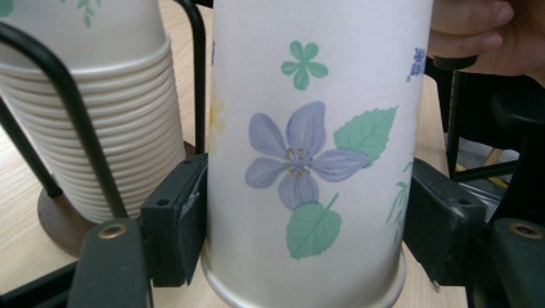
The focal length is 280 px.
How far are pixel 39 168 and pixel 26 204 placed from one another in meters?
0.039

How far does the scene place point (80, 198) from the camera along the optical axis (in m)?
0.151

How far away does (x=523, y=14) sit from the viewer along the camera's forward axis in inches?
6.36

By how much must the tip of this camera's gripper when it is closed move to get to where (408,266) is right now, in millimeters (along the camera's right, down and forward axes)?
(84, 70, 78)

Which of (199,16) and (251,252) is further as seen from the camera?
(199,16)

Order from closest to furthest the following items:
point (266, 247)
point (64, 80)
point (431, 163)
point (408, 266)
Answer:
point (266, 247) < point (64, 80) < point (408, 266) < point (431, 163)

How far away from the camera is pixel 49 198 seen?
17.4 centimetres

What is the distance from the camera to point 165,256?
0.064 metres

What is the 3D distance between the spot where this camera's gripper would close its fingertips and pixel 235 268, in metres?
0.056

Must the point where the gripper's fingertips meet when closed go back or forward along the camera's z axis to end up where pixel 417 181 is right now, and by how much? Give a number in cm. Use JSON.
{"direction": "back", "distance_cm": 4.4}

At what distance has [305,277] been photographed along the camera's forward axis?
0.059 meters

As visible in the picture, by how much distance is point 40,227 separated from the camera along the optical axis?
17.0cm

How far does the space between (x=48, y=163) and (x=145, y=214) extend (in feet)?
0.393

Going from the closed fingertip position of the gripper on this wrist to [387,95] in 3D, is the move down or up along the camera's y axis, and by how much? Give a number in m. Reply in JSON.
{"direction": "up", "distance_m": 0.018}

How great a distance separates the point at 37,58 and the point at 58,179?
3.52 inches

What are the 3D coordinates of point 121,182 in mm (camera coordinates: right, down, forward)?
(-78, 15, 142)

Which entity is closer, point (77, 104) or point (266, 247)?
point (266, 247)

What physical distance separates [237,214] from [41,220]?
0.166 metres

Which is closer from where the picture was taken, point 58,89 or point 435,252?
point 435,252

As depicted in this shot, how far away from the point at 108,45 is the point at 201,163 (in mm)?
63

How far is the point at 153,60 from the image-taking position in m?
0.120

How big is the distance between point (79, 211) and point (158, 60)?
0.107 meters

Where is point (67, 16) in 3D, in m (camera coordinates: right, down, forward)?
(-0.068, -0.046, 0.092)

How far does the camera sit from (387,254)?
6.3cm

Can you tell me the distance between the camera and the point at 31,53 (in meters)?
0.084

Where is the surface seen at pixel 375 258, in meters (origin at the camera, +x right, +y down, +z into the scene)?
(0.023, 0.023, 0.061)

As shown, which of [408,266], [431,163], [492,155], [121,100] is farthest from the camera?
[492,155]
